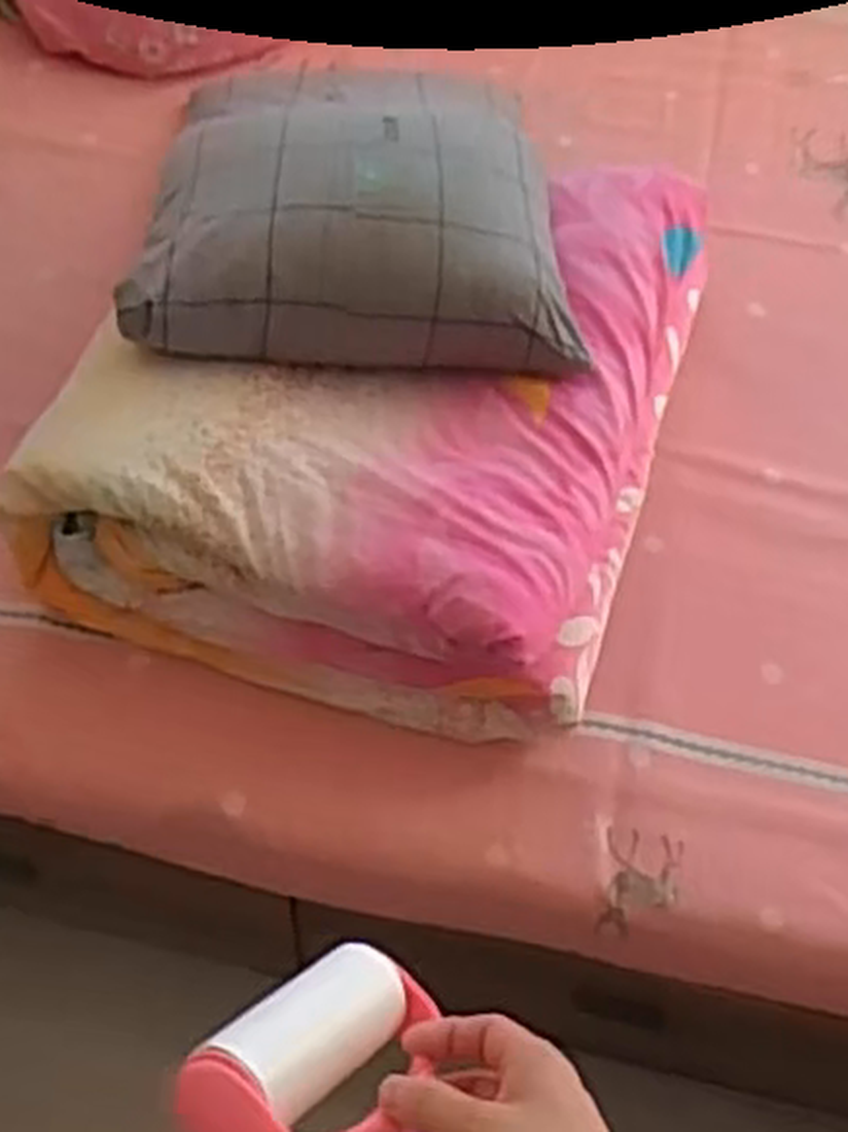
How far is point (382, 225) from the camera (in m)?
1.00
